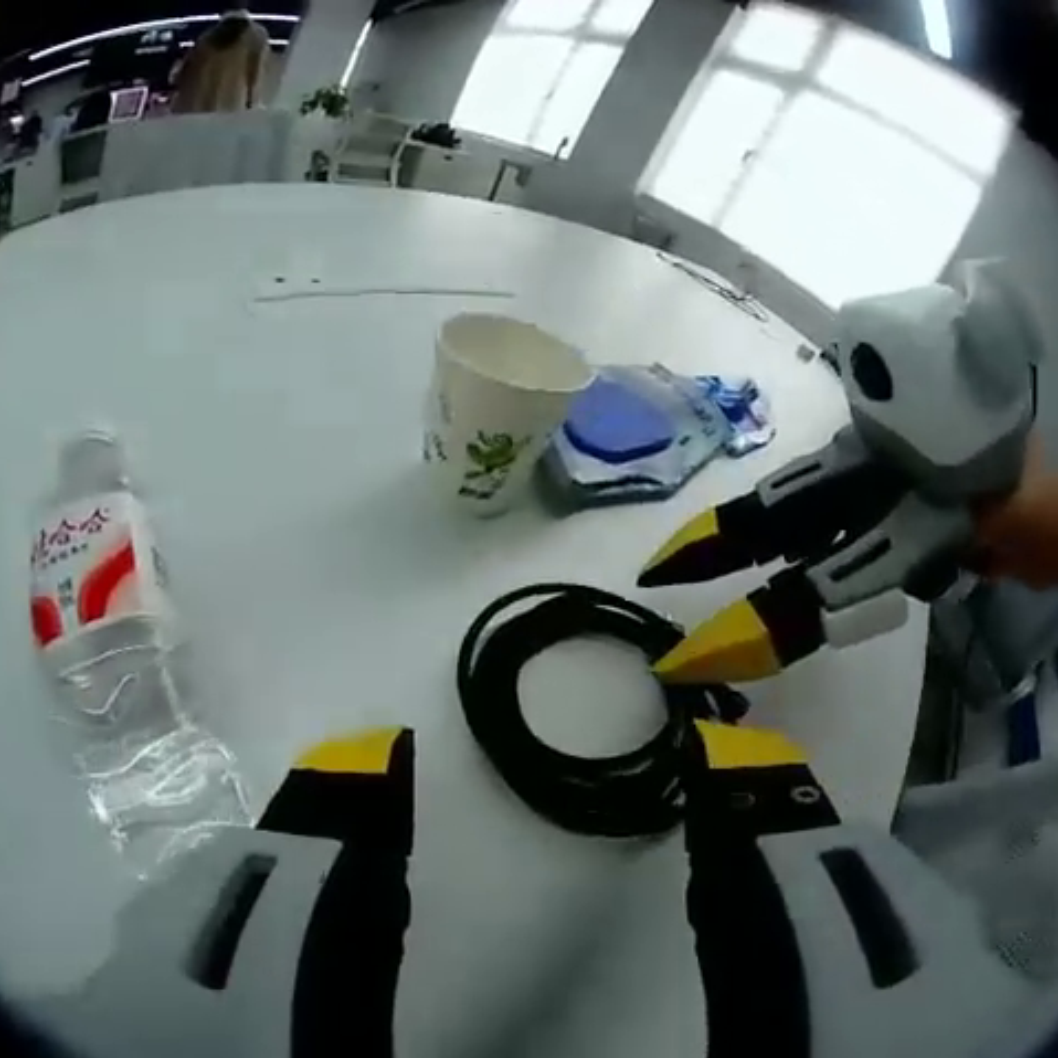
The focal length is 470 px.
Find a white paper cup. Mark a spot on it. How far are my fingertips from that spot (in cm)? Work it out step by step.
Where the fingertips would meet: pixel (540, 705), depth ≈ 12.4 cm
White paper cup: pixel (504, 385), depth ≈ 16.8 cm
Forward = object depth - fingertip depth = 16.8 - 12.4 = 4.4 cm
Right of the fingertips ≈ -1.4 cm
Down from the fingertips ≈ -10.3 cm
Distance = √(forward² + right² + down²) = √(4.4² + (-1.4)² + (-10.3)²) = 11.3 cm
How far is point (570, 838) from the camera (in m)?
0.14
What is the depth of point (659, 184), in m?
2.21
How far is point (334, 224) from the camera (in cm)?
47.1
